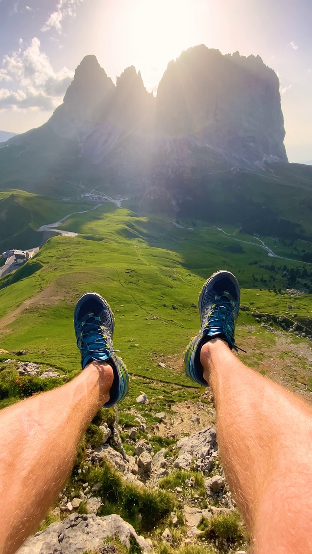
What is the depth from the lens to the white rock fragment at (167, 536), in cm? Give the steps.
Opposite edges: (167, 528), (167, 542)
True size parallel to the image plane ≈ 30.0 cm
Size in the image = 542 − 528 = 14 px
Focal length ≈ 250 px
Distance from the camera = focal length × true size / size in the image = 250 × 30.0 / 14 = 535.7 cm
